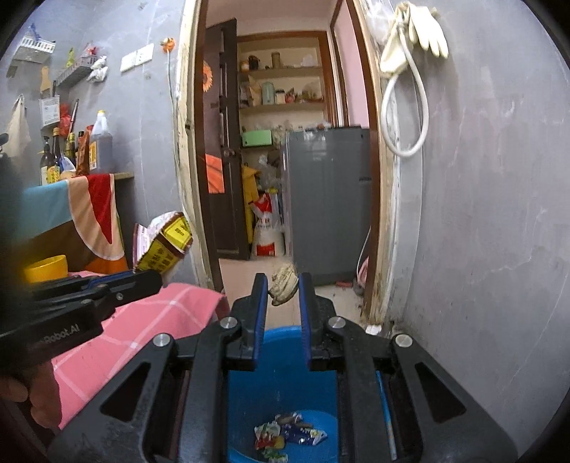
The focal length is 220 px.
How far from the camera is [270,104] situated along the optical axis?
1728mm

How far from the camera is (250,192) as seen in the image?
1.632 m

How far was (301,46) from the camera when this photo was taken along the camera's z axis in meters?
1.616

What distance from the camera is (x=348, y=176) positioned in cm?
103.8

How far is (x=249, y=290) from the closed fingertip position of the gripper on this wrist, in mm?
1192

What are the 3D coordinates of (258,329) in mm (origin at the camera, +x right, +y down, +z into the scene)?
(-9, 40, 77)

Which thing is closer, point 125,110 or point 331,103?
point 125,110

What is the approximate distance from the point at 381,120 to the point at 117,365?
28.56 inches

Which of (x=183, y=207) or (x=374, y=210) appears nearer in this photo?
(x=183, y=207)

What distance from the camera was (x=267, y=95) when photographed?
1.727 meters

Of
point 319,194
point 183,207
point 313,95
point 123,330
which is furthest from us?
point 313,95

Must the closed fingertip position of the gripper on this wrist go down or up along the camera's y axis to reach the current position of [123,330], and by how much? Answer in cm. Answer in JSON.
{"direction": "down", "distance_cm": 11.2}

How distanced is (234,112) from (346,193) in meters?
0.976

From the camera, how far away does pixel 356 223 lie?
109.9 cm

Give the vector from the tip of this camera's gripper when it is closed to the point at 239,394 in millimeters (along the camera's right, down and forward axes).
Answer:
(-75, 261, 169)

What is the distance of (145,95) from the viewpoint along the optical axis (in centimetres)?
59.8

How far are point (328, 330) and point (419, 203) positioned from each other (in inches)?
30.31

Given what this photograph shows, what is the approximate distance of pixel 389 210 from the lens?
2.301 ft

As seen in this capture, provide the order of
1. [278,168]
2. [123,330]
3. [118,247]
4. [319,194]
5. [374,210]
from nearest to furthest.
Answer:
[123,330] → [118,247] → [374,210] → [319,194] → [278,168]

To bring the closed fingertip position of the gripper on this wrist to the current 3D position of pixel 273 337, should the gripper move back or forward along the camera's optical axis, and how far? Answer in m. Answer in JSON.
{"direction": "forward", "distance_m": 0.218}

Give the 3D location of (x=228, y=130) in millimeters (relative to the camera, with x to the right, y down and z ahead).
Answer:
(-370, -670, 1402)

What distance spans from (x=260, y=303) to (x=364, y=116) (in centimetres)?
144.5

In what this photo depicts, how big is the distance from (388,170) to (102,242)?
974 millimetres

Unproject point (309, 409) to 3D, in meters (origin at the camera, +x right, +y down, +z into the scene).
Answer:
(0.066, 0.429, 0.378)

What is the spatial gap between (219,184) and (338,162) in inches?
33.96

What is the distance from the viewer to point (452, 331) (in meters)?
0.441

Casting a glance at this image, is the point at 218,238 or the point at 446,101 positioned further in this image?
the point at 218,238
